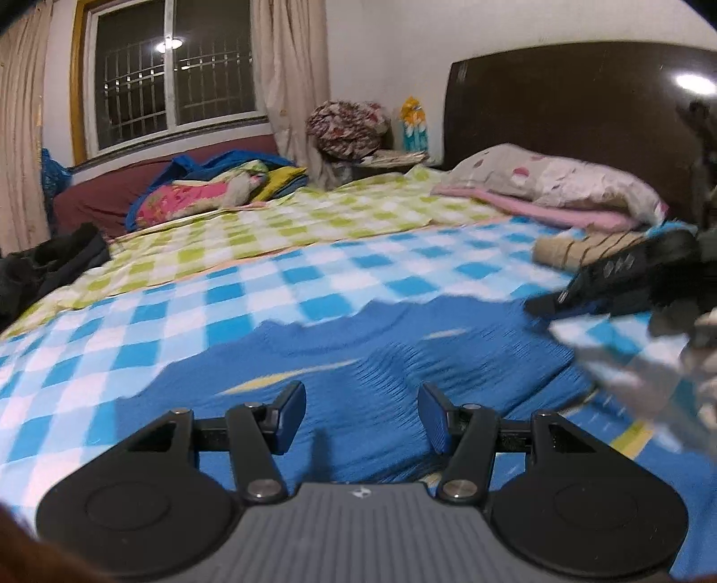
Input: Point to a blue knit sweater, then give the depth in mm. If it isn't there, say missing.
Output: (403, 358), 216 millimetres
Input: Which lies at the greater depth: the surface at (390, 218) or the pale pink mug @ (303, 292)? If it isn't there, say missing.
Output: missing
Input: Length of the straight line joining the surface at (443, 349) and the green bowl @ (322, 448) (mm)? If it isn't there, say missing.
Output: missing
